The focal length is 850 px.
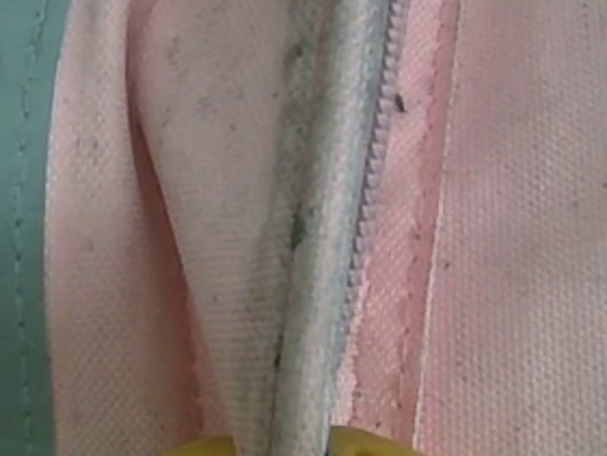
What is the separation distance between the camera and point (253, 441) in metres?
0.080

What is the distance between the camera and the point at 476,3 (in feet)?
0.377

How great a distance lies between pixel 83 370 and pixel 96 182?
0.074 feet

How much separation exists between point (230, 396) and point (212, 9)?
0.046 meters

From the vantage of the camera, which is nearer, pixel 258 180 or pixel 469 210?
pixel 258 180

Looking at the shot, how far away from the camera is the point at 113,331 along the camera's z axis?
0.335 ft

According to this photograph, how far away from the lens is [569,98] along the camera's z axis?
0.110m

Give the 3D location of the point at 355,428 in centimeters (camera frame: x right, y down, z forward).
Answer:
(0.5, 2.1, 8.9)

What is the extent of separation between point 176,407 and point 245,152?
0.035 m

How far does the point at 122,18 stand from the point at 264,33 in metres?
0.021

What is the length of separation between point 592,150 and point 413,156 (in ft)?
0.075

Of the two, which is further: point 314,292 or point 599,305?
point 599,305

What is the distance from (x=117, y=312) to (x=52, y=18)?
3.7 cm

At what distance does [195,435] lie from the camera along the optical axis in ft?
0.345

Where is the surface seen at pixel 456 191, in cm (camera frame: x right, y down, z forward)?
(2.0, -0.5, 10.9)

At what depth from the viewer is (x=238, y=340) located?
8.4cm

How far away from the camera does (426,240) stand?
0.349 ft

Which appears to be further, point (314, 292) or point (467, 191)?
point (467, 191)

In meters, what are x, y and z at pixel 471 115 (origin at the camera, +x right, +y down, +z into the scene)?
(0.022, -0.015, 0.111)

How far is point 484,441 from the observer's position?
0.331ft

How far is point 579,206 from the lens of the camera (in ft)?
0.348
